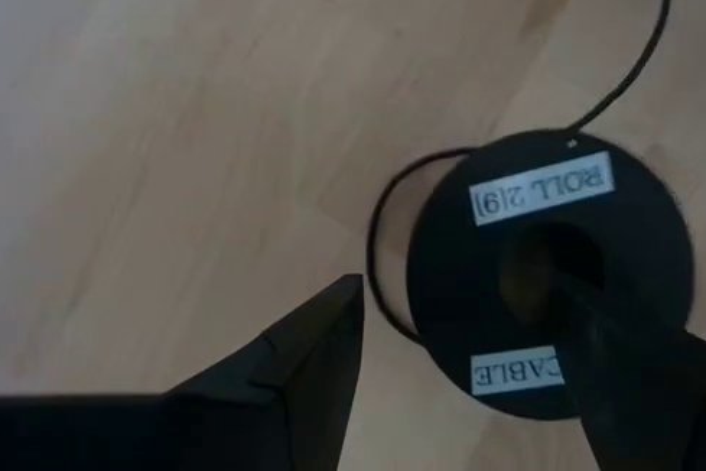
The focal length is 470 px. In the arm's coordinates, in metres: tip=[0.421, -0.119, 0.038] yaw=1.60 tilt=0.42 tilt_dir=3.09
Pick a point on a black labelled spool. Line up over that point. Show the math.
Black labelled spool: pixel (456, 276)
Going straight down, the gripper lands at: (456, 297)
Gap right in the picture ≈ -0.001 m
Gap up in the picture ≈ 0.005 m
Picture right, in the arm's axes = (cos(yaw), sin(yaw)) = (cos(1.60), sin(1.60)) = (-0.029, 1.000)
Picture up, in the arm's axes = (-sin(yaw), cos(yaw)) = (-1.000, -0.029)
Move = gap right × picture right + gap up × picture up = -0.001 × (-0.029, 1.000) + 0.005 × (-1.000, -0.029) = (-0.005, -0.001) m
Target = tip + move = (0.421, -0.119) + (-0.005, -0.001) = (0.416, -0.120) m
Length of the move = √((-0.005)² + (-0.001)²) = 0.005 m
Lined up to begin with (within 0.02 m)? 0.005 < 0.02, so yes
